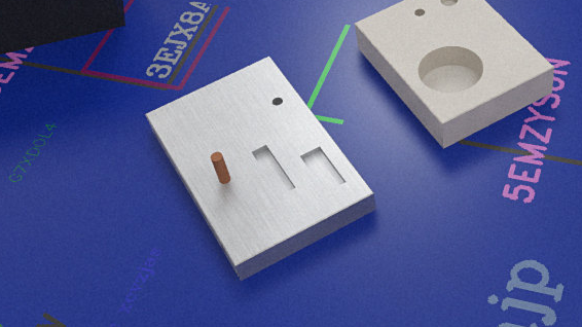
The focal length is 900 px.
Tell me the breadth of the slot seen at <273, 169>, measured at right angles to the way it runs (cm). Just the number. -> 0.8
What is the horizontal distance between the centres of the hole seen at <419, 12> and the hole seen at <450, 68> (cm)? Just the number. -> 4.3
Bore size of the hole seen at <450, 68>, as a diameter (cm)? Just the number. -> 3.1
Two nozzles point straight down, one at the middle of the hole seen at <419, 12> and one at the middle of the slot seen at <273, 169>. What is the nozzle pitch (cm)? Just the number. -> 11.5
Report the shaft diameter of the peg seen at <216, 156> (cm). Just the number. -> 0.5
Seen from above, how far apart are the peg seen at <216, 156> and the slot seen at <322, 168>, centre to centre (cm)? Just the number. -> 4.5
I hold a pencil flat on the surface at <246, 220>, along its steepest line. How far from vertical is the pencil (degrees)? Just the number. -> 90
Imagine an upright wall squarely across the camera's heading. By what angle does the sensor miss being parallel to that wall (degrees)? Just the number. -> 49
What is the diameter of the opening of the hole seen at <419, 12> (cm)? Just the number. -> 0.6
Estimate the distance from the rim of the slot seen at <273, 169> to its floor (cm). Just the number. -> 0.3
